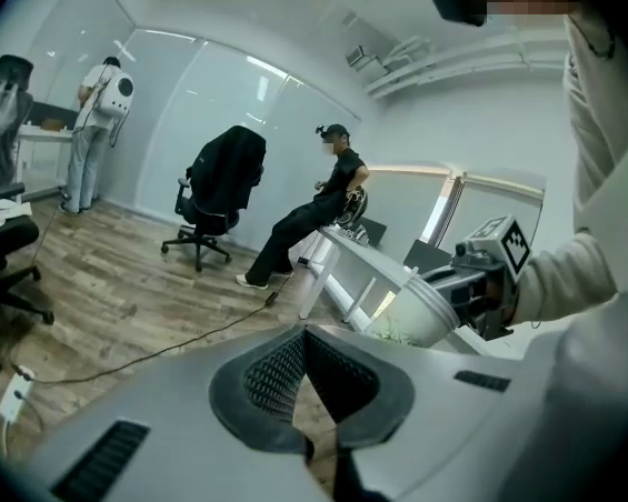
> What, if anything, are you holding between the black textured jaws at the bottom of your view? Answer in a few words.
Nothing, they're empty.
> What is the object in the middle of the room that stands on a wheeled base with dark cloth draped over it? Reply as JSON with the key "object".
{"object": "office chair"}
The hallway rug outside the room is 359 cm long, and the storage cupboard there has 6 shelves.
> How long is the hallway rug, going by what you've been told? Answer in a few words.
359 cm
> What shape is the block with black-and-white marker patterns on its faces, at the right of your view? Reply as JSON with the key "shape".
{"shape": "cube"}
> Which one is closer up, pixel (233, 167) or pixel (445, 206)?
Pixel (233, 167).
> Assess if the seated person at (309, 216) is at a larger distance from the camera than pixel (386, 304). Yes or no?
No.
